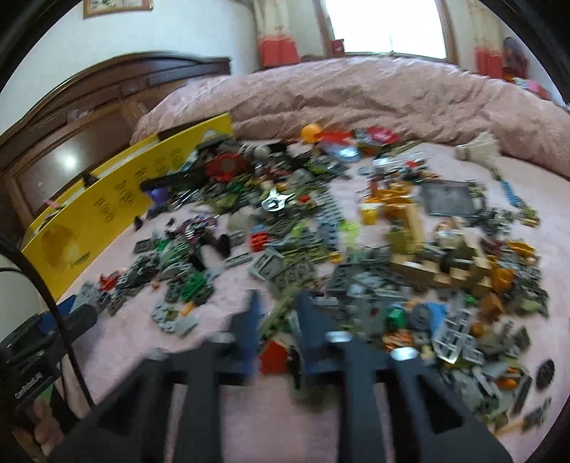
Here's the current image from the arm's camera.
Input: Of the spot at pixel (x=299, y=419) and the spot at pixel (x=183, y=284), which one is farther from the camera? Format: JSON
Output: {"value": "spot at pixel (x=183, y=284)"}
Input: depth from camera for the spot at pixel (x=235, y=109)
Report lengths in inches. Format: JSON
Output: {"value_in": 20.6}
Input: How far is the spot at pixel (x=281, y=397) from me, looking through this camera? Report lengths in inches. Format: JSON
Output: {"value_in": 3.6}
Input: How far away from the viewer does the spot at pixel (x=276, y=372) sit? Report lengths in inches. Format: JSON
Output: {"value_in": 3.9}
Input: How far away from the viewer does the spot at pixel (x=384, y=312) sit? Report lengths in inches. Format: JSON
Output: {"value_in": 3.9}
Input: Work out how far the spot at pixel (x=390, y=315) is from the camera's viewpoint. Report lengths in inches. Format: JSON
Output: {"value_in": 3.8}
